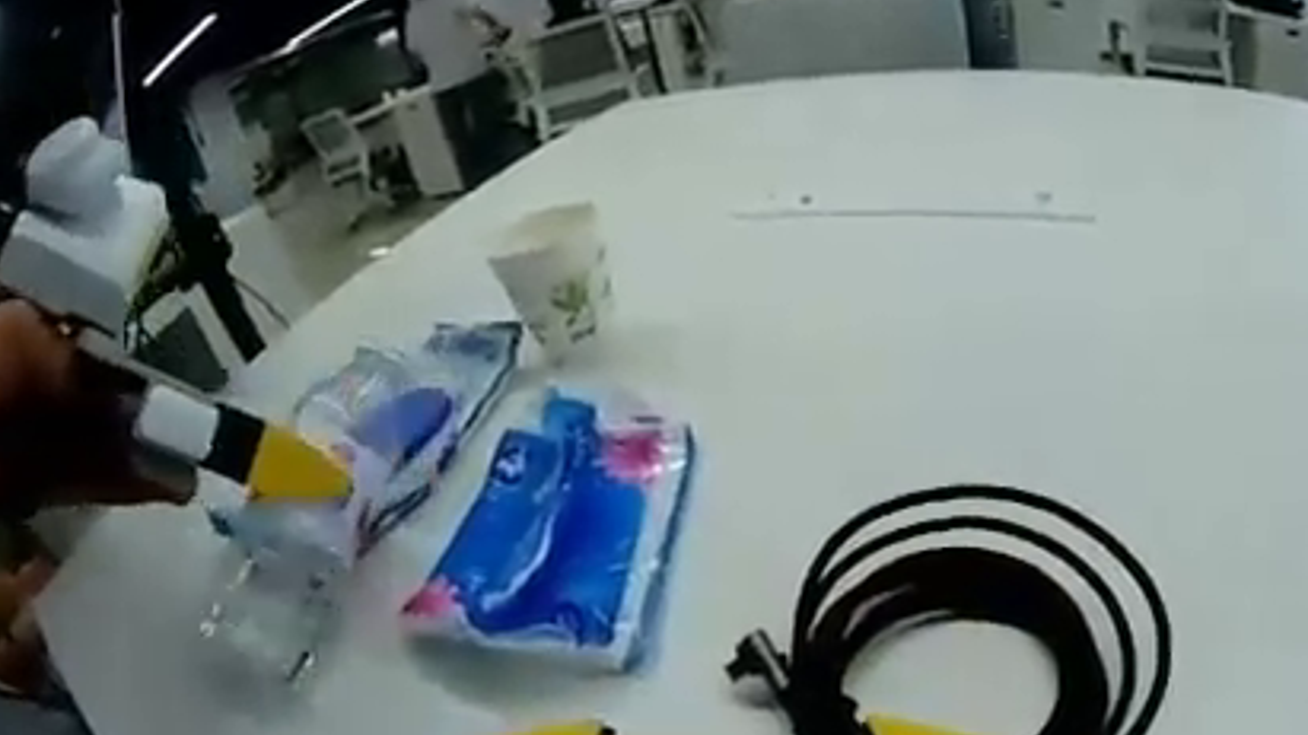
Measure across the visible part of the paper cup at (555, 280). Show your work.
Physical span ≈ 5.9 cm
Edge pixels: (512, 304), (602, 256)
Span in pixels = √((602 - 512)² + (304 - 256)²) = 102 px
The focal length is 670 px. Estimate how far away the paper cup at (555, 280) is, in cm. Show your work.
Distance = focal length · physical span / span in pixels = 670 · 5.9 / 102 = 38.8 cm
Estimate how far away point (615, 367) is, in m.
0.389
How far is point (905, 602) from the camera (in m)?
0.217
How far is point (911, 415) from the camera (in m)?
0.301
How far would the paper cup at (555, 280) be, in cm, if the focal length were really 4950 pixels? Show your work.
Distance = focal length · physical span / span in pixels = 4950 · 5.9 / 102 = 286.3 cm
